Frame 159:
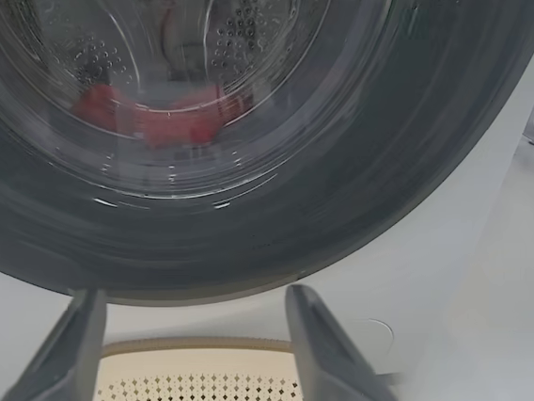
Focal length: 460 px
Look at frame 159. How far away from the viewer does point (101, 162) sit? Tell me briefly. The camera is separated from point (101, 162) by 342mm.
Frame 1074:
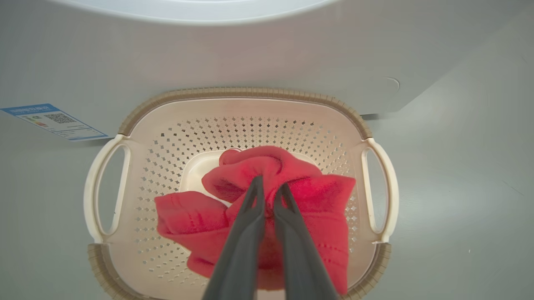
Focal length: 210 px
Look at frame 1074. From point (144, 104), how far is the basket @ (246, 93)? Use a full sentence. The vector from point (144, 104) to the basket @ (246, 93) has a length of 106mm.
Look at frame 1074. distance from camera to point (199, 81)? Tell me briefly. In camera coordinates, point (199, 81) has a depth of 212mm.
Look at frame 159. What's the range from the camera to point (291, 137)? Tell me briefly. Point (291, 137) is at a depth of 360mm.
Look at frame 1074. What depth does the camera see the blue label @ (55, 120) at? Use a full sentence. The distance between the camera and the blue label @ (55, 120) comes out to 241mm.
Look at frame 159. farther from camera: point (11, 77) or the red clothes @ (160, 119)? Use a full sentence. Comparing the red clothes @ (160, 119) and point (11, 77), the more distant object is the red clothes @ (160, 119).
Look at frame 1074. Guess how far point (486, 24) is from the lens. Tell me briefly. The depth of point (486, 24) is 179mm.
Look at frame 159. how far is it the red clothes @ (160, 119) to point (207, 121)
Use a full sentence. As the crow flies, the red clothes @ (160, 119) to point (207, 121) is 41mm.
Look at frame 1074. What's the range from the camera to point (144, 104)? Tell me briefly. The camera sees point (144, 104) at a depth of 212mm.
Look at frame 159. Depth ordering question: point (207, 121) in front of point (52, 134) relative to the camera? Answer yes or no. No.
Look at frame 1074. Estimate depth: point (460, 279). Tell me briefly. Looking through the camera, point (460, 279) is about 297mm away.
